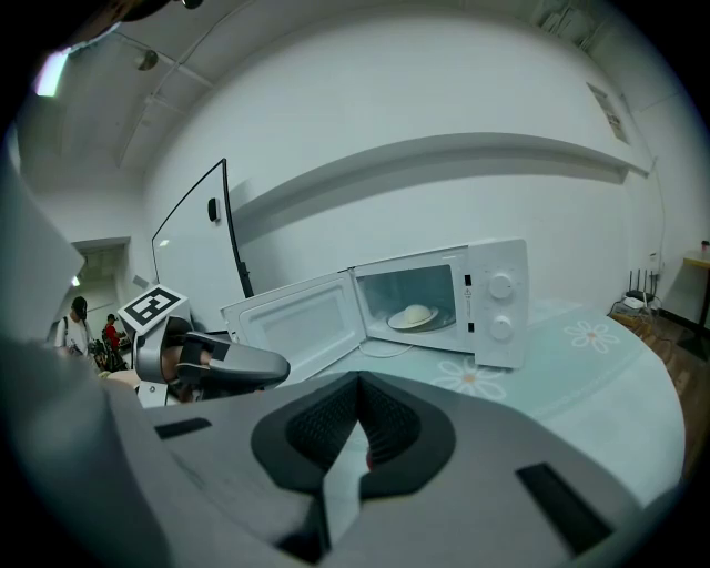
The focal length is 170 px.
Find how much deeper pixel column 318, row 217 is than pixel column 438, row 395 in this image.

82.1 centimetres.

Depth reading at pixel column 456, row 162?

70.8 centimetres.

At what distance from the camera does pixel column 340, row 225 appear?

87.9 centimetres.

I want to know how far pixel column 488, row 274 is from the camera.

24.5 centimetres.

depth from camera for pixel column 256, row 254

100.4 centimetres.

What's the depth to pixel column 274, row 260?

98.5 centimetres.

